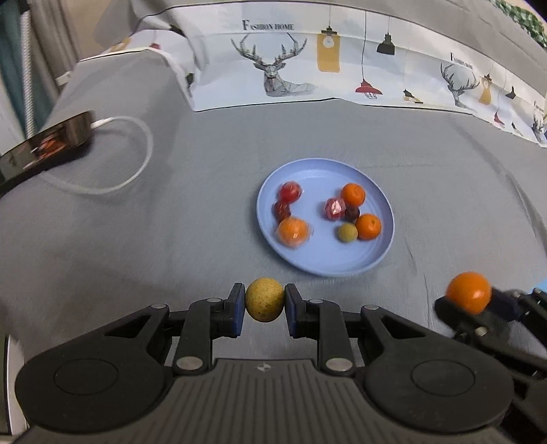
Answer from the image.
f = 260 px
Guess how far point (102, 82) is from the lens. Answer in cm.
28.2 cm

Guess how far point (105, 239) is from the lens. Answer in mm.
217 mm

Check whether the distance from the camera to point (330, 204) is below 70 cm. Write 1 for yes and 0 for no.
1

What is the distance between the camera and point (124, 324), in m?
0.077 m

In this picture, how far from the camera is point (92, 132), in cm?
22.2 cm

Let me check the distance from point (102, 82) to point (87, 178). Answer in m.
0.199 m

